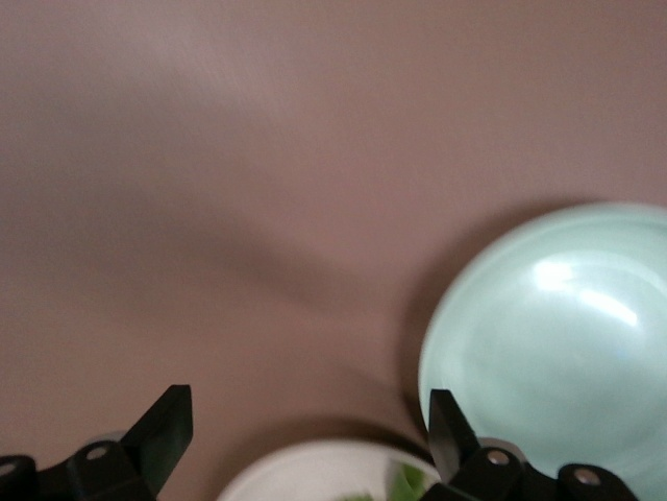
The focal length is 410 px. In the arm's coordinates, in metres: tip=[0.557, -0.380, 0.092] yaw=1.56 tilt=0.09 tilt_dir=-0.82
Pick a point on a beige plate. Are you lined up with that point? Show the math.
Beige plate: pixel (314, 475)
Going straight down, the gripper lands at: (330, 330)
Gap right in the picture ≈ -0.012 m
Gap up in the picture ≈ -0.097 m
Picture right, in the arm's axes = (cos(yaw), sin(yaw)) = (cos(1.56), sin(1.56)) = (0.011, 1.000)
Picture up, in the arm's axes = (-sin(yaw), cos(yaw)) = (-1.000, 0.011)
Move = gap right × picture right + gap up × picture up = -0.012 × (0.011, 1.000) + (-0.097) × (-1.000, 0.011) = (0.097, -0.013) m
Target = tip + move = (0.557, -0.380) + (0.097, -0.013) = (0.654, -0.393) m
Length of the move = √(0.097² + (-0.013)²) = 0.098 m
Lined up (within 0.02 m)? 0.098 ≥ 0.02, so no
